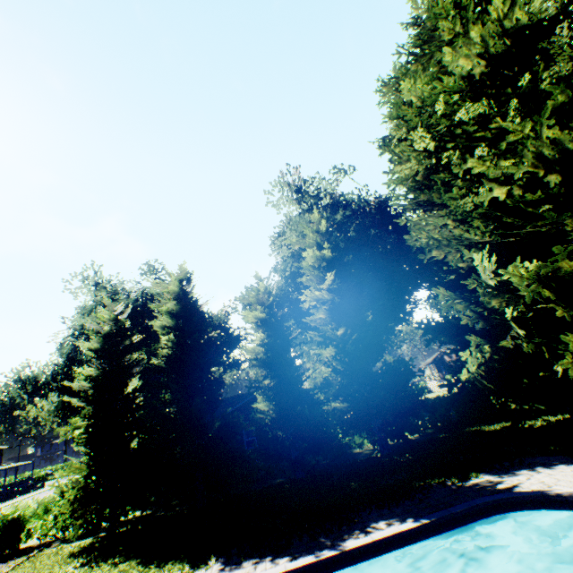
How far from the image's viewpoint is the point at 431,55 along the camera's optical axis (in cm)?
1588

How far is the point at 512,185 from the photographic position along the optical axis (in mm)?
11852

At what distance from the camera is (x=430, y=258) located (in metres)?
16.9

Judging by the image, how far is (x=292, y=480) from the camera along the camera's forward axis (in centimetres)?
1573

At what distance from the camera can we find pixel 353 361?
17.0m

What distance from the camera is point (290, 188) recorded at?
1122 inches

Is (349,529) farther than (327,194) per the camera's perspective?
No

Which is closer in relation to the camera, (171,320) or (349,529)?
(349,529)

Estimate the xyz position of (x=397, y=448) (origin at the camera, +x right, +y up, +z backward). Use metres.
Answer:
(6.67, -9.73, -17.16)

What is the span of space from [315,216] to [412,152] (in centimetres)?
786

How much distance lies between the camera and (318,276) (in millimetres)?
20125

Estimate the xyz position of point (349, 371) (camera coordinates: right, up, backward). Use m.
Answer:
(3.71, -4.97, -16.84)

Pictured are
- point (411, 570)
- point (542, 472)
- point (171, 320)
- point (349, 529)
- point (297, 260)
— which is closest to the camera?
point (411, 570)

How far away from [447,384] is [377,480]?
571 cm

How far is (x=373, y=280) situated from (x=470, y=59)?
19846 millimetres

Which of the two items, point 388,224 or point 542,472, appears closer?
point 542,472

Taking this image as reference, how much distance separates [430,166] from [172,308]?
1686cm

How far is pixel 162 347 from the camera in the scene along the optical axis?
16.0 m

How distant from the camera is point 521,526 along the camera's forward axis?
325 inches

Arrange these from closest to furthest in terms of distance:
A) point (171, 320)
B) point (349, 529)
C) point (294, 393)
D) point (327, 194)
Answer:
1. point (349, 529)
2. point (294, 393)
3. point (171, 320)
4. point (327, 194)

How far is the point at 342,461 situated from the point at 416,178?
57.9ft

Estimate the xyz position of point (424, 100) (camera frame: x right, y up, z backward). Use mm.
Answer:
(8434, 11327, -17469)

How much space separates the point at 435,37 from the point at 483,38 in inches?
133
